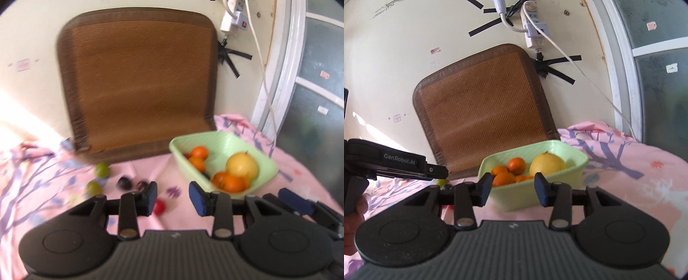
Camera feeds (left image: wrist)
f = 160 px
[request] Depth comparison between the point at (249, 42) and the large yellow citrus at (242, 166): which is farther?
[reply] My answer is the point at (249, 42).
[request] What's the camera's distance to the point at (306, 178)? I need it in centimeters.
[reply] I'd estimate 33.4 centimeters.
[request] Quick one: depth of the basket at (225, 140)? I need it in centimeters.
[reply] It's 37.4 centimeters away.
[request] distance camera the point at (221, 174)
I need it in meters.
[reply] Somewhere near 0.260 meters.
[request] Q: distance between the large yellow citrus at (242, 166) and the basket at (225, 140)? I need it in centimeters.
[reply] Approximately 11.8 centimeters.
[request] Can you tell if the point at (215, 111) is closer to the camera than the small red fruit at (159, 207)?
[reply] no
